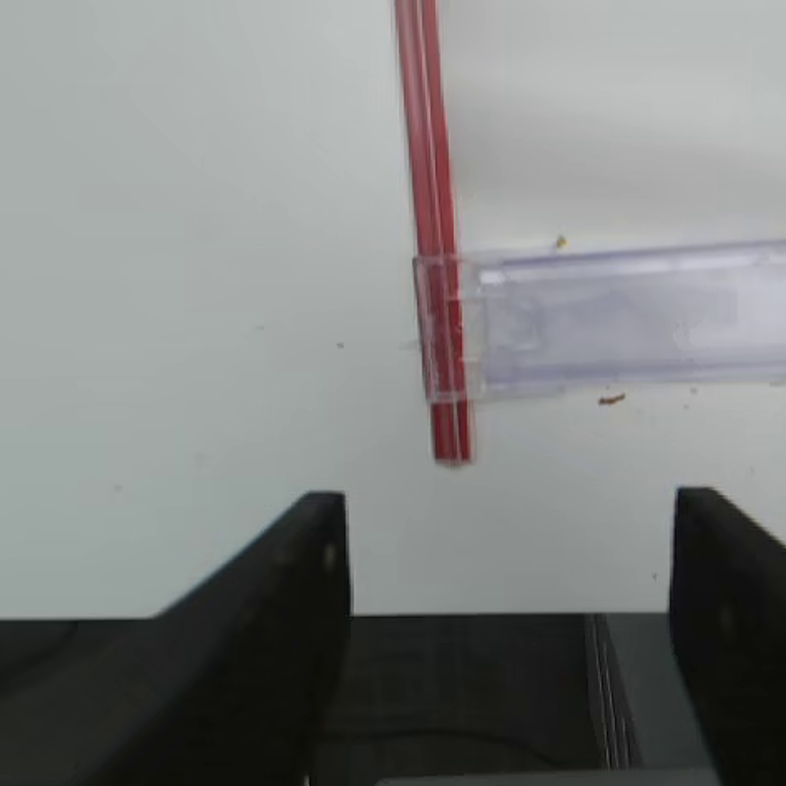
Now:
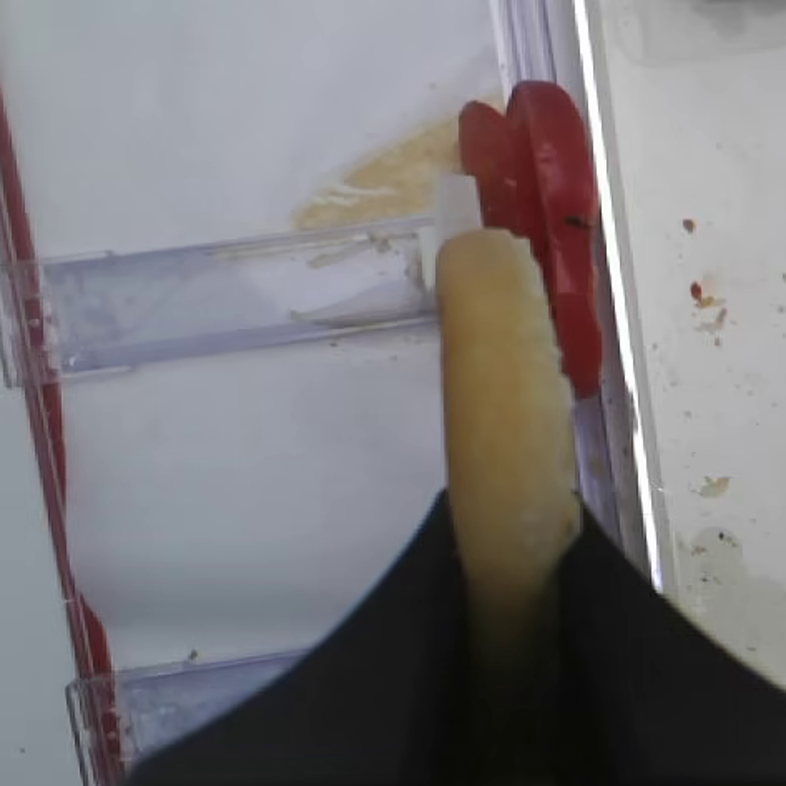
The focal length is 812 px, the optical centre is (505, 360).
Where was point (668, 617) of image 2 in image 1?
on the gripper
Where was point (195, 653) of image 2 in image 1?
[565, 241]
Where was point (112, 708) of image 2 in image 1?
[455, 302]
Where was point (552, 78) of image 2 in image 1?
out of view
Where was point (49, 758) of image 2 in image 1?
[372, 359]
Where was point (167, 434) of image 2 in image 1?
out of view
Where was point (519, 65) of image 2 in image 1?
out of view
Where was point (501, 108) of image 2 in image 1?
out of view
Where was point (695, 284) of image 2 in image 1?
out of view
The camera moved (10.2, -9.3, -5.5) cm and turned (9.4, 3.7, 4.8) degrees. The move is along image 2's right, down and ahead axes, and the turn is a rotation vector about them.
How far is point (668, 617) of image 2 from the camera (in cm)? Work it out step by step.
Match in image 1: it moves with the camera, so can't triangulate
Estimated depth ≈ 8.1 cm
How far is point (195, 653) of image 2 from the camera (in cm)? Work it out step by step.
Match in image 1: (565, 241)
Lens distortion: small
With the camera's turn undone = (565, 241) rotated by (-9.4, -3.7, -4.8) degrees = (508, 373)
Disparity in x = 508 - 195 = 313 px
Pixels from centre = 508 - 505 = 3 px
Depth = (focal length * move right - pixels from centre * move ahead) / disparity = (812 * 10.2 - 3 * (-5.5)) / 313 = (8282.4 - (-16.5)) / 313 = 8298.9 / 313 = 26.5 cm
